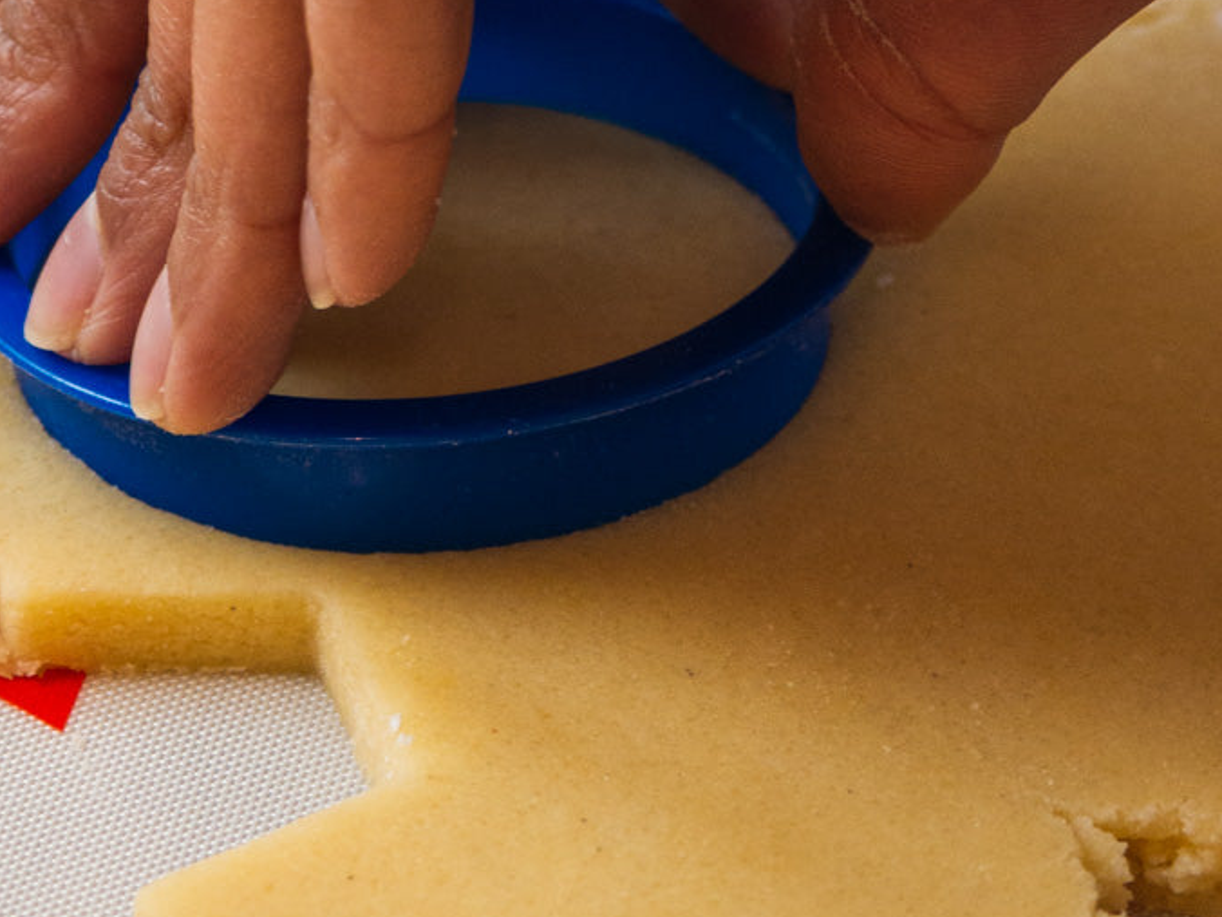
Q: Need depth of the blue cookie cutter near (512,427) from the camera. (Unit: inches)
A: 15.0 inches.
